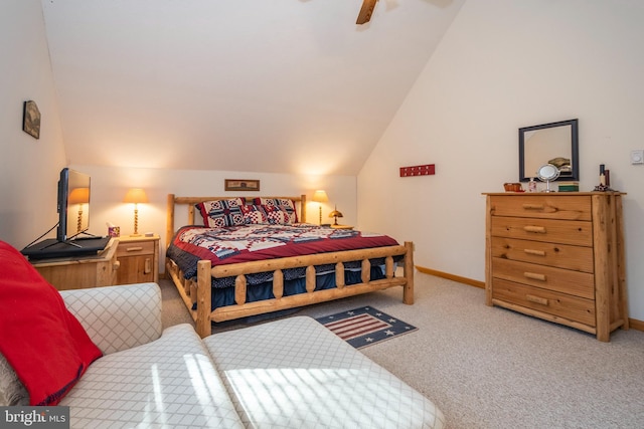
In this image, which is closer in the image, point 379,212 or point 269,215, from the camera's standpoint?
point 269,215

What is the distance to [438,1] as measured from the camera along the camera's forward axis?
3.09 metres

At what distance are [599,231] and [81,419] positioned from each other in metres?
2.85

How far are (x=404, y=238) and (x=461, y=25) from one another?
265cm

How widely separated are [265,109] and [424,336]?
2.88 meters

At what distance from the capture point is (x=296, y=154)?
4293 mm

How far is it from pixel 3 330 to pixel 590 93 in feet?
12.1

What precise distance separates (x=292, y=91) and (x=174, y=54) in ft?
4.04

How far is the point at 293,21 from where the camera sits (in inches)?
109

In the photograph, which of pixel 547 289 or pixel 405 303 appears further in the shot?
pixel 405 303

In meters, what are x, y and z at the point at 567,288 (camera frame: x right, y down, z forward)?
(1.82, 0.55, 2.23)

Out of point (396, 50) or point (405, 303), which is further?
point (396, 50)

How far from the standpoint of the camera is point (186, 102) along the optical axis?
3.15 metres

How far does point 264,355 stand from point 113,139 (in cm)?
323

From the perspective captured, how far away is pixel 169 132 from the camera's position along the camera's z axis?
133 inches

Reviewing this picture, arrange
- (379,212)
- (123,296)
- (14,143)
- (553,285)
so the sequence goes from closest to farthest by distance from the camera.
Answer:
(123,296) → (14,143) → (553,285) → (379,212)

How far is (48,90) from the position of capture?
248 cm

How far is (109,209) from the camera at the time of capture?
3.44 m

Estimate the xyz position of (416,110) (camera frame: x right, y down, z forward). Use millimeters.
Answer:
(1251, -1392, 3977)

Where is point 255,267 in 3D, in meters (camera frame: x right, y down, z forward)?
(-0.47, 0.38, 2.12)

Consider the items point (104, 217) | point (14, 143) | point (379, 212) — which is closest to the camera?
point (14, 143)

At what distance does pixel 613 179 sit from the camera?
7.72 feet

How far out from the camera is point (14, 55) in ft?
5.65
